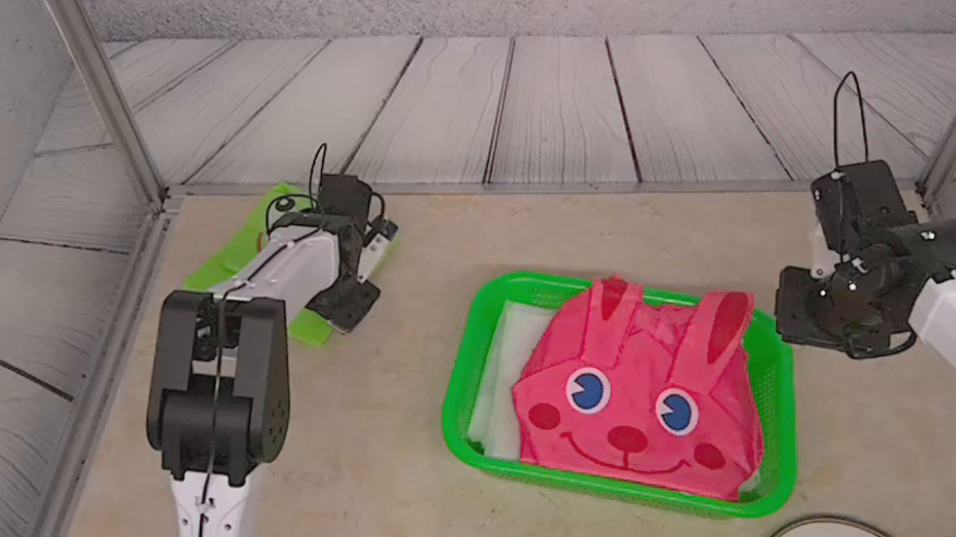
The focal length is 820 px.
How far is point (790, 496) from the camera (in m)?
0.835
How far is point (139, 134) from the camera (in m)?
1.191
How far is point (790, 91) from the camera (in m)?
1.149
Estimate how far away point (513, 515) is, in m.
0.909
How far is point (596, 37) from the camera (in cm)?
108.5
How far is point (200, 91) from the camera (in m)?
1.144
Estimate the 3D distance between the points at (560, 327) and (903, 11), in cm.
60.4
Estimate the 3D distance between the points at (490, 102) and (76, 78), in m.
0.546
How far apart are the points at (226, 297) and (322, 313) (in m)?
0.347
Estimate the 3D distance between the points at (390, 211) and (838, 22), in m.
0.665
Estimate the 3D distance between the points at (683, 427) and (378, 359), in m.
0.390
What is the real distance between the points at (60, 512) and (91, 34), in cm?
58.5
